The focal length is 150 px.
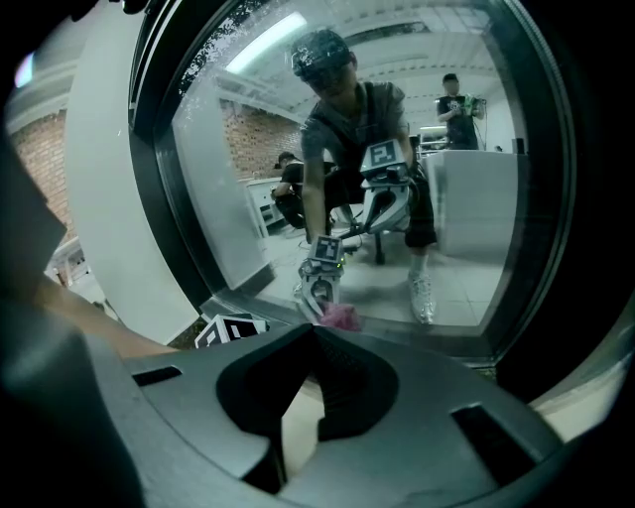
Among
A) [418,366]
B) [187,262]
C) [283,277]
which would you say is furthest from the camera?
[283,277]

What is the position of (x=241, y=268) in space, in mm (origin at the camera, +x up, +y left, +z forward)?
(-84, 370, 693)

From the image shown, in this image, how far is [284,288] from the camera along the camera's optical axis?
796mm

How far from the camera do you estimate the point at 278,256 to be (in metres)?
1.218

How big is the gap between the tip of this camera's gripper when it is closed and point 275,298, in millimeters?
681

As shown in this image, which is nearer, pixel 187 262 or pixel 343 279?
pixel 187 262

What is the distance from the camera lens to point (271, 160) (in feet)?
8.293

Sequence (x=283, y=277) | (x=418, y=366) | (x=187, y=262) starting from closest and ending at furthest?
(x=418, y=366) < (x=187, y=262) < (x=283, y=277)

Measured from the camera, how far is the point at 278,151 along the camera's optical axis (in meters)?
2.653

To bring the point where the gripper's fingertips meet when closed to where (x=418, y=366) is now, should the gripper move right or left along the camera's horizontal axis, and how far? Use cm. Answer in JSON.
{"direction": "right", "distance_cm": 5.0}

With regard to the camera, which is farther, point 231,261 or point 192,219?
point 231,261

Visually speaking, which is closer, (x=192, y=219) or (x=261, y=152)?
(x=192, y=219)

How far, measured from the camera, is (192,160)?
44.8 centimetres

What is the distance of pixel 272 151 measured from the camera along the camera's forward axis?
2.533 m

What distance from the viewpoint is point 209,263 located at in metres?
0.544

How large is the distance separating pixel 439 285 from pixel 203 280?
38.89 inches

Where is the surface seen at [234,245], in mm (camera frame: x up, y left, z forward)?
(28, 390, 662)

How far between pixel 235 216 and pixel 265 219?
4.206ft

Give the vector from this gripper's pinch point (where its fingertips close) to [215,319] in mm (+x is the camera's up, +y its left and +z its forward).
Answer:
(-30, 115, 45)

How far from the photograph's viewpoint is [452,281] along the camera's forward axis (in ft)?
1.694

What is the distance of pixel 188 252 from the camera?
1.517 feet

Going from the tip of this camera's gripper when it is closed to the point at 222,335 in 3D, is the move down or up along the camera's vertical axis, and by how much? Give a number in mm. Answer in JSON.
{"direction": "down", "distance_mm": 41}

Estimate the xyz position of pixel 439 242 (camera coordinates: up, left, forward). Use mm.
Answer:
(51, -703, 711)

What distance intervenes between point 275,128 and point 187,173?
311.7 cm

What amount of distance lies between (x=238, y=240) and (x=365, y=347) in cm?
74.8

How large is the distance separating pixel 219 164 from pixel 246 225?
0.331 meters

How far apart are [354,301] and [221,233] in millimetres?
652
